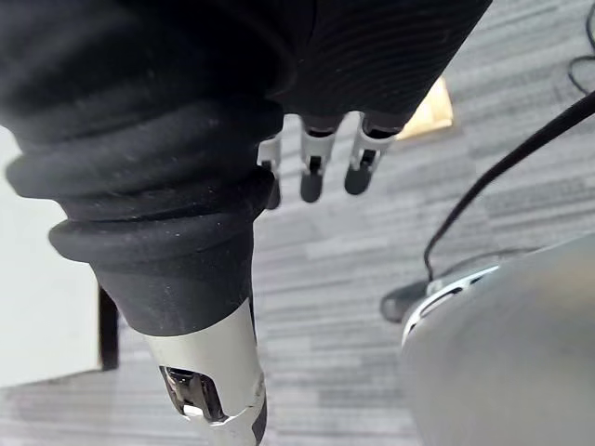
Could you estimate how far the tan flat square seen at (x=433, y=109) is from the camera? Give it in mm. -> 618 mm.
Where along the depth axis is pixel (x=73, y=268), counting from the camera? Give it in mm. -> 732 mm.
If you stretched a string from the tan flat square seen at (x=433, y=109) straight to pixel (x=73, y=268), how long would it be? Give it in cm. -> 95.2 cm.
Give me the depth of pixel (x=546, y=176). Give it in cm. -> 52.6 cm.
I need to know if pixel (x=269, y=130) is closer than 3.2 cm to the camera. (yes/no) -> No.
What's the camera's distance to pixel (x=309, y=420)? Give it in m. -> 0.589 m.
